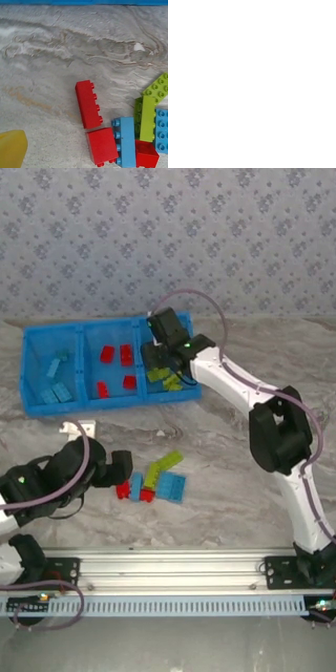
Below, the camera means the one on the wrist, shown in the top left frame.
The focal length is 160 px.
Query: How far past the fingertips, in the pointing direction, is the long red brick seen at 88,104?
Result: ~4.4 in.
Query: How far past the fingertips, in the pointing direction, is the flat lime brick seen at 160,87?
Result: ~6.9 in.
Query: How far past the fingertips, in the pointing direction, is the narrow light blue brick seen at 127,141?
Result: ~3.5 in.
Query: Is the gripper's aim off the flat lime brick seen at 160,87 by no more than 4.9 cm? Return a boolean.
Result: False
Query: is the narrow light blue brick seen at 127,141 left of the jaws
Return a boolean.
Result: False
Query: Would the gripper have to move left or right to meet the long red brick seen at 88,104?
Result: Left.
